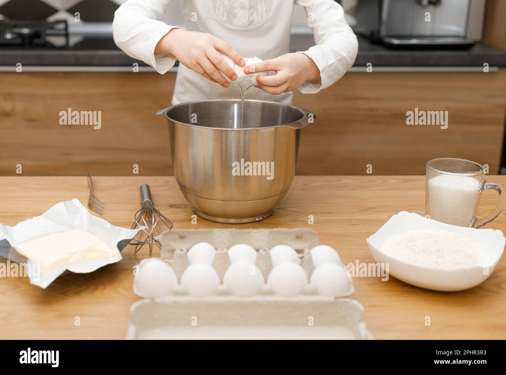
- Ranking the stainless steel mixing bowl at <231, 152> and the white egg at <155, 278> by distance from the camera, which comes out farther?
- The stainless steel mixing bowl.
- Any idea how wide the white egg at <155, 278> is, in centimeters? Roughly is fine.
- 5 cm.
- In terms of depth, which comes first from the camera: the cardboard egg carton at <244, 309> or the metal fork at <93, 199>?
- The cardboard egg carton.
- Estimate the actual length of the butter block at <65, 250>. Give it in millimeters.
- 109 mm.
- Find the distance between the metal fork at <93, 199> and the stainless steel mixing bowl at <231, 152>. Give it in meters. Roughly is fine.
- 0.27 m.
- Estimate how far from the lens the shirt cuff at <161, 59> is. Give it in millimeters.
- 1278 mm.
